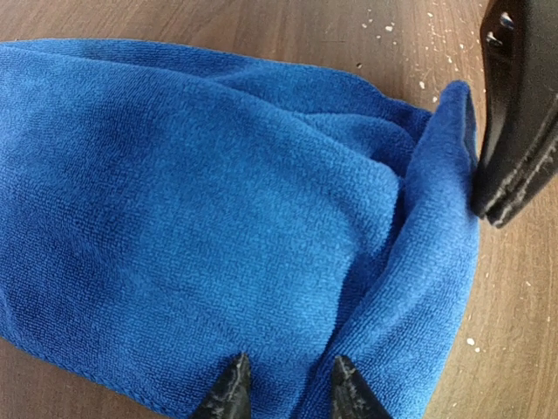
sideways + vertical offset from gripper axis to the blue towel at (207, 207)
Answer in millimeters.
left 26 millimeters, up 52 millimeters
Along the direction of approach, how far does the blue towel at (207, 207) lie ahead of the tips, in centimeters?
2.2 centimeters
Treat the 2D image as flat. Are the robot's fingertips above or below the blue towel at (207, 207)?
below
